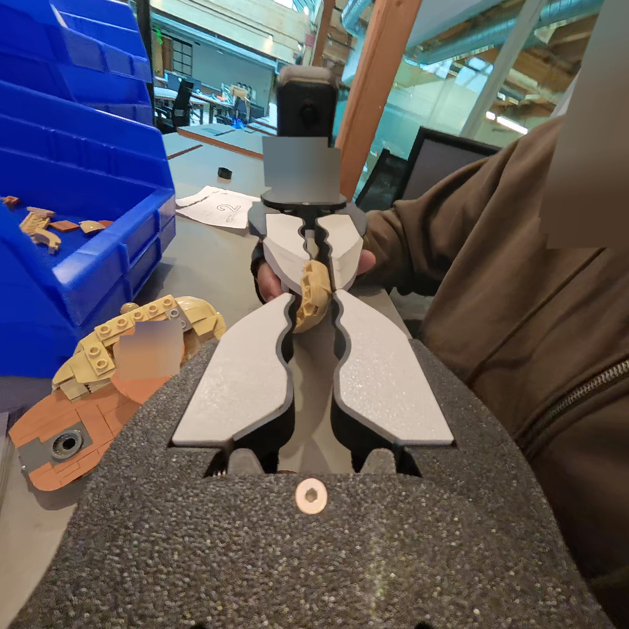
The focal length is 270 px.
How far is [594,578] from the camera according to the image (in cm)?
17.2

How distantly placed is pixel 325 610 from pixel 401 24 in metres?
1.90

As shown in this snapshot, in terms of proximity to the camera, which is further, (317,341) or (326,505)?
(317,341)

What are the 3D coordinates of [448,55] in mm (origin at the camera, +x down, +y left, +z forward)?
(-3502, -1813, 3621)

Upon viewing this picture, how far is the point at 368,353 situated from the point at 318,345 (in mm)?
183

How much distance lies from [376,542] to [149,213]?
0.866 feet

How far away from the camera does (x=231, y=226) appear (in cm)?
42.8

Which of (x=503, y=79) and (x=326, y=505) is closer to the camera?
(x=326, y=505)

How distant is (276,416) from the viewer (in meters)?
0.07

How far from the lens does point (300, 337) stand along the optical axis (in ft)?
0.89

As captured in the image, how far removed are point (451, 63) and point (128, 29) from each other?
15.869ft

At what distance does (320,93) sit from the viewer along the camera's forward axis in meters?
0.19

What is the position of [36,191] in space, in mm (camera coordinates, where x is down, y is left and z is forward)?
(-121, 273, 261)

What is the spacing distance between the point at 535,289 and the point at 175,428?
307 millimetres

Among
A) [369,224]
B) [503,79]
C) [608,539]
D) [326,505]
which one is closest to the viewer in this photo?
[326,505]

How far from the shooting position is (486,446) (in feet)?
0.20

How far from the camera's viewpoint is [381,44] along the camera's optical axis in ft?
4.21

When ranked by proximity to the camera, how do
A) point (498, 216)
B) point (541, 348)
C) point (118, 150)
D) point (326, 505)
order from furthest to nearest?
point (498, 216), point (118, 150), point (541, 348), point (326, 505)

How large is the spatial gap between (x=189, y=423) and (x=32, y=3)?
0.36 metres

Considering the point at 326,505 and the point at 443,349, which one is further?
the point at 443,349

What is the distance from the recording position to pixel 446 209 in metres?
0.39

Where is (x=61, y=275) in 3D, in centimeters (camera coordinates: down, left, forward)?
(-2.0, 12.9, 13.5)

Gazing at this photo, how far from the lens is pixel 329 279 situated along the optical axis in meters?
0.14
